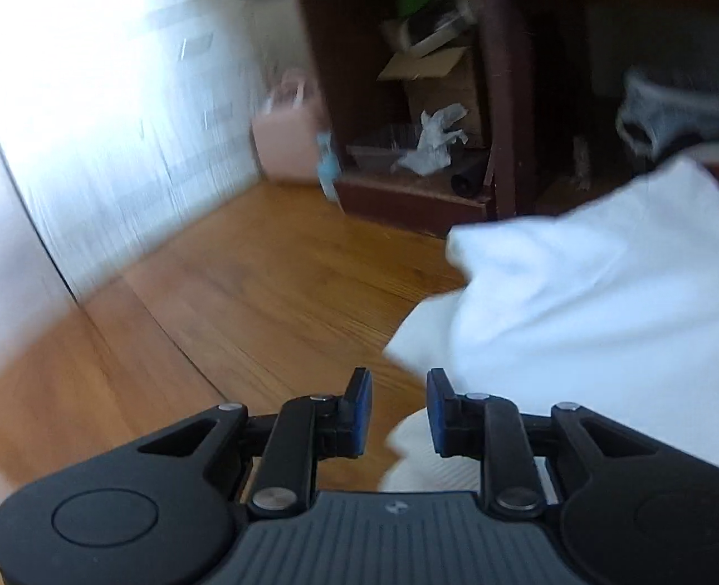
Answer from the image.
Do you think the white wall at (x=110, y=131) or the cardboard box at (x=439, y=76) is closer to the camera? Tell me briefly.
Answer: The cardboard box is the nearer one.
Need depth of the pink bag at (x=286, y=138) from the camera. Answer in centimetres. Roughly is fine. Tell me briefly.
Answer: That's 102 centimeters.
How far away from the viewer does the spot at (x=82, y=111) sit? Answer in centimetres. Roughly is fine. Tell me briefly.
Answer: I'd estimate 80 centimeters.
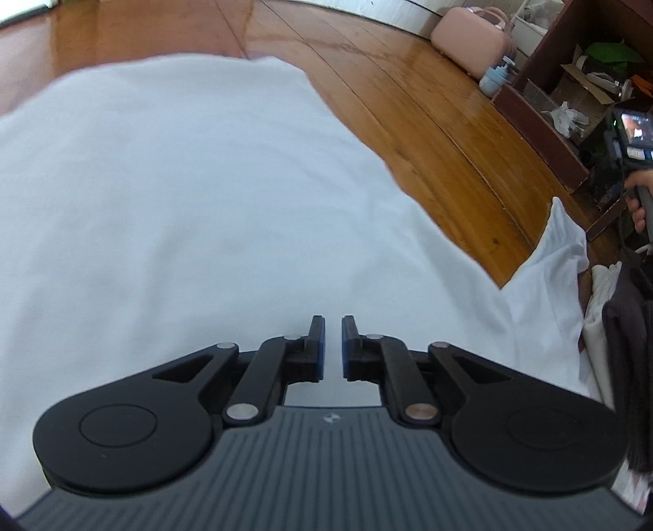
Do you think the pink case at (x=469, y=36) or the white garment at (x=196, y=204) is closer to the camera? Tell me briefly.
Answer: The white garment is the nearer one.
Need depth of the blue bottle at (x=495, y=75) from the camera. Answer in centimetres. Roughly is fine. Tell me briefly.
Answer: That's 66 centimeters.
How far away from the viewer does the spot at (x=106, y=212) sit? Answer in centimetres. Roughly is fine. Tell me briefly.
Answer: I'd estimate 16 centimeters.
